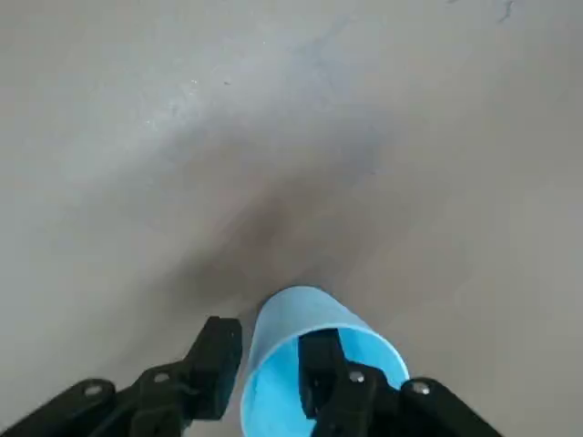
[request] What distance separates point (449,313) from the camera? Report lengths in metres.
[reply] 0.254
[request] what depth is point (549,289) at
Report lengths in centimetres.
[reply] 26.5
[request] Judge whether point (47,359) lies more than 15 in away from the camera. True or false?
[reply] false
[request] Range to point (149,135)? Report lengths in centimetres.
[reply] 19.4
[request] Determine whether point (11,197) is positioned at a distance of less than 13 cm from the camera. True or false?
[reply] false
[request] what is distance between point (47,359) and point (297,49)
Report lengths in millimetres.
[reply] 236
